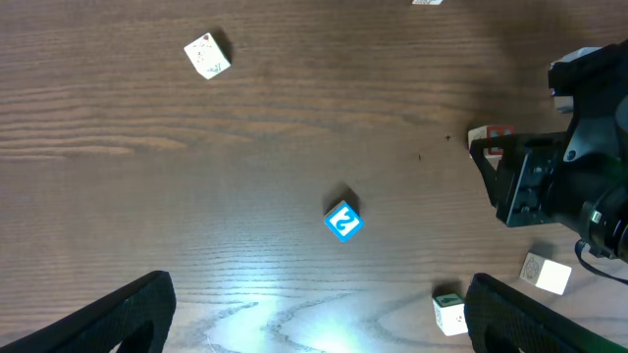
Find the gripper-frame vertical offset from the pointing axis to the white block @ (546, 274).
down by 16.4 cm

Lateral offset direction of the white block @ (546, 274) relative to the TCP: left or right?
right

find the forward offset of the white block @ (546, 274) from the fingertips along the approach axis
18.1 cm

